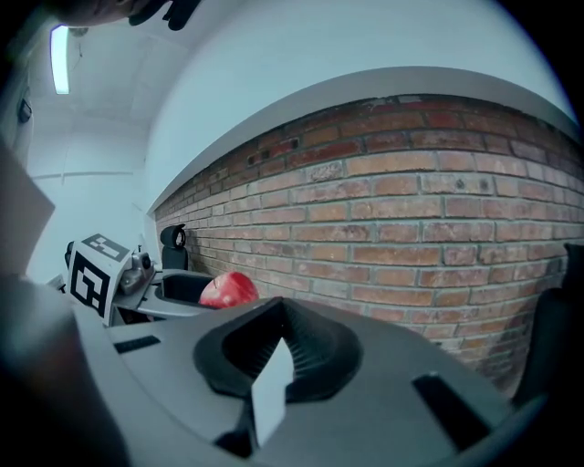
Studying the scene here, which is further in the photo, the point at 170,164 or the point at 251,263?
the point at 170,164

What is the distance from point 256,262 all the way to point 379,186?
0.48 metres

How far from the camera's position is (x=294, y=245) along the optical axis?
1.440 ft

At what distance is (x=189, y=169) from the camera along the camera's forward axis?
1.809 ft

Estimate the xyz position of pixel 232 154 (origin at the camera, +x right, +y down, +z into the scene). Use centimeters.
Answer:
(-25.9, -34.5, 53.8)

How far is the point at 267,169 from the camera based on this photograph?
17.89 inches

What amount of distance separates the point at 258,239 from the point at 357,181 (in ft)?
1.26

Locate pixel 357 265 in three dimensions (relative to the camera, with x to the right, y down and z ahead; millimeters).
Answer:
(180, 90, 346)

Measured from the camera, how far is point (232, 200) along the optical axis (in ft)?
1.87

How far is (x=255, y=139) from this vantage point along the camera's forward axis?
1.515 ft

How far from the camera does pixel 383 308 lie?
0.31 m

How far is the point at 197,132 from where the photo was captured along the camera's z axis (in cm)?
43.0

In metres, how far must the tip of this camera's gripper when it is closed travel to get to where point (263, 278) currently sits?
0.45

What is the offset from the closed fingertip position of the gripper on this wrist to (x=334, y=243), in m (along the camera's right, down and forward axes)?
(0.129, -0.021, 0.266)

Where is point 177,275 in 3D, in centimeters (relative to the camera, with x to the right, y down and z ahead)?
(-17.3, 6.5, 17.1)

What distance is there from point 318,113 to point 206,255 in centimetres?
88.0

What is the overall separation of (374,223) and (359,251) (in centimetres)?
8.3

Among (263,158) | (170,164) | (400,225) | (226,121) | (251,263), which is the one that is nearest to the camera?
(400,225)

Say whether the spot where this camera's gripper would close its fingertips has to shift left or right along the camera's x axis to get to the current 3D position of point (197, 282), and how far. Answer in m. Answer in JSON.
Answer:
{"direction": "left", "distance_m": 0.138}

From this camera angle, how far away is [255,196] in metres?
0.50

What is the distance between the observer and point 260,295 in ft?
1.80

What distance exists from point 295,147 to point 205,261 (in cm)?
79.4

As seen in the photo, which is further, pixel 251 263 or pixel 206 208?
pixel 206 208

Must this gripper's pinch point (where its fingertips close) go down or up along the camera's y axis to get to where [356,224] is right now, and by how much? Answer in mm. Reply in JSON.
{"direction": "up", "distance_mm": 73}

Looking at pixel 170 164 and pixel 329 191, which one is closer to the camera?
pixel 329 191

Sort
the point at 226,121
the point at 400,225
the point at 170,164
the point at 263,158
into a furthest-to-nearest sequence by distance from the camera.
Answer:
the point at 170,164 > the point at 263,158 > the point at 226,121 > the point at 400,225

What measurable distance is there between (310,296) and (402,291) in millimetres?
274
